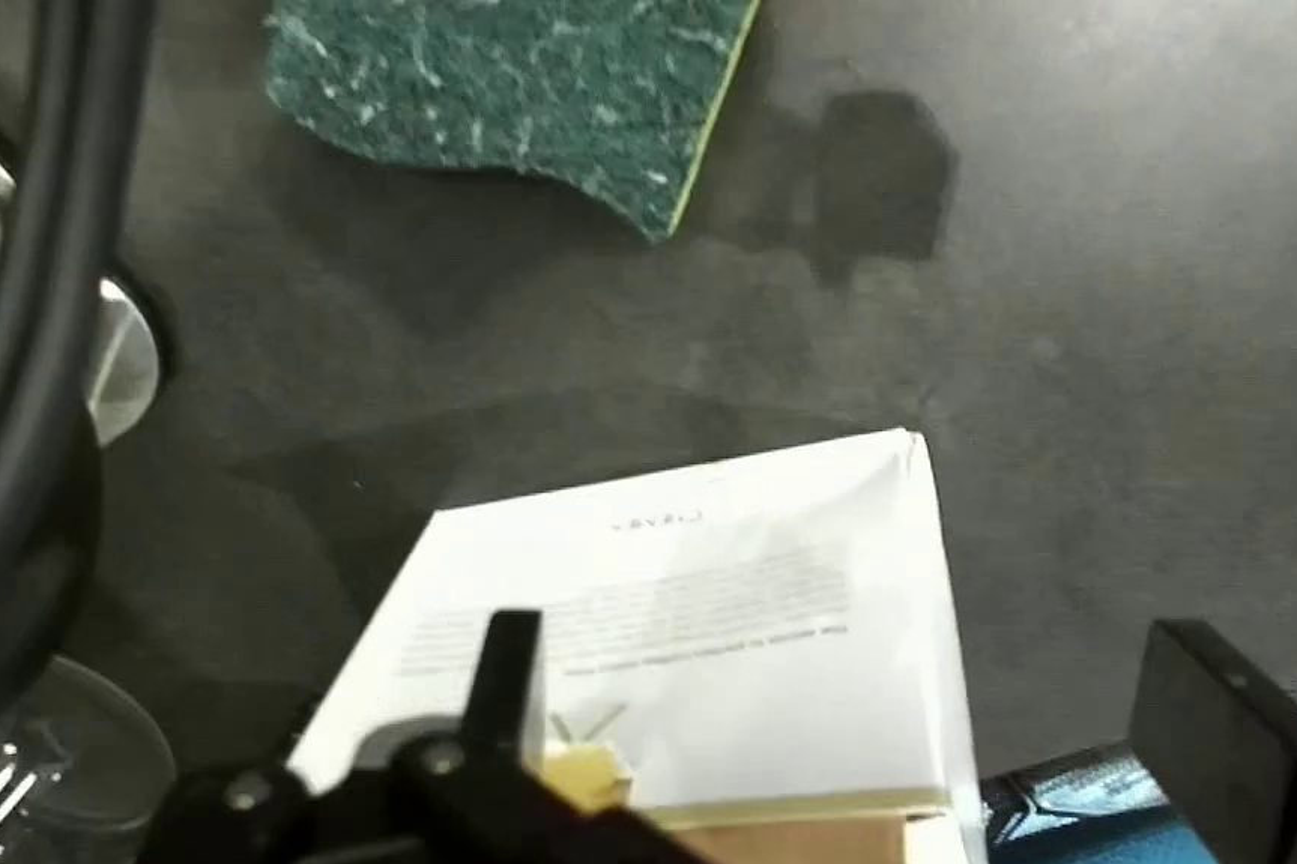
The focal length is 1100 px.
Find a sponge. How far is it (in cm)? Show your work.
Position in the image: (552, 87)
Opposite edges: (298, 120), (713, 120)
Span in the image = 713 − 298 = 415 px
Actual span ≈ 10.4 cm
Depth = focal length × actual span ÷ span in the image = 1100 × 10.4 ÷ 415 = 27.6 cm
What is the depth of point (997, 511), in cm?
33.9
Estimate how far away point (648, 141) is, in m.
0.269
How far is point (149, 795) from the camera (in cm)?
46.7
